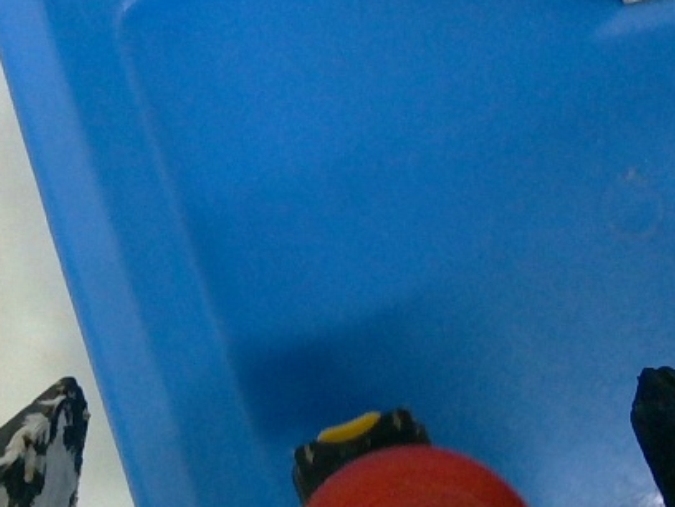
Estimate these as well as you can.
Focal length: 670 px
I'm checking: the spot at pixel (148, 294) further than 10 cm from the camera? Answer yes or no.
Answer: Yes.
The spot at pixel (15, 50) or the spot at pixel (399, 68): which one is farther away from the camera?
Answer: The spot at pixel (399, 68) lies farther out.
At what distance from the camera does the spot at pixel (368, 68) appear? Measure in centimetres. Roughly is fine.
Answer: 18 cm from the camera.
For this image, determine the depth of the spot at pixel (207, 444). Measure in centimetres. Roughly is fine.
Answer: Maybe 15 cm.
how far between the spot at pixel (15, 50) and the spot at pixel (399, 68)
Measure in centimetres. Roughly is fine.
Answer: 10 cm or so.
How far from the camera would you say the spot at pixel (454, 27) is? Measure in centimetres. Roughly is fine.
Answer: About 18 cm from the camera.
